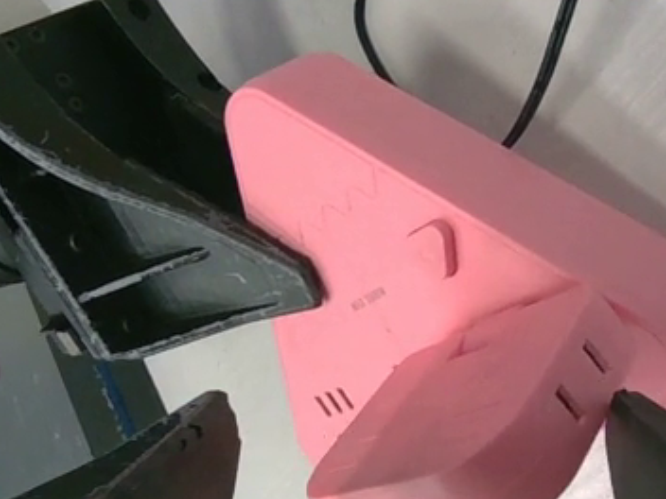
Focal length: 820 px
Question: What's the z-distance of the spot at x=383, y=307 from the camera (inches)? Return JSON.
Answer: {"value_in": 8.3}

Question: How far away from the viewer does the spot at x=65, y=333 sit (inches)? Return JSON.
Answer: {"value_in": 10.5}

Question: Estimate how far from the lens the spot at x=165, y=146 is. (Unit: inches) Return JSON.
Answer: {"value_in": 10.9}

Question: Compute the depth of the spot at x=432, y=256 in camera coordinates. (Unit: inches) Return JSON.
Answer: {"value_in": 7.4}

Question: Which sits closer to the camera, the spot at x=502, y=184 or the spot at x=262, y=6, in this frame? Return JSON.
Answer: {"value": "spot at x=502, y=184"}

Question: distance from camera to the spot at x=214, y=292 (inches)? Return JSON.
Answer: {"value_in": 9.7}

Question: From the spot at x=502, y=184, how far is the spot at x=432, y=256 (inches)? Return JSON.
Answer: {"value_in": 0.9}

